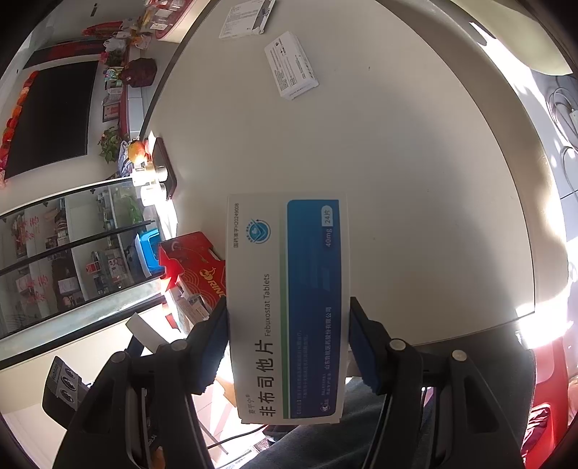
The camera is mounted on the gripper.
As the crow flies, the surface at (173, 165) to the surface at (115, 132) is 230 cm.
From the viewpoint of this photo, the surface at (322, 102) is 20 cm away.
Relative to the camera, the surface at (173, 165) sits at a depth of 46 cm.
The camera's distance to the surface at (266, 258) comes out to 10 cm.
When the surface at (296, 421) and the surface at (115, 132) are compared by camera distance, the farther is the surface at (115, 132).
In this image, the depth of the surface at (282, 391) is roughly 9 cm.
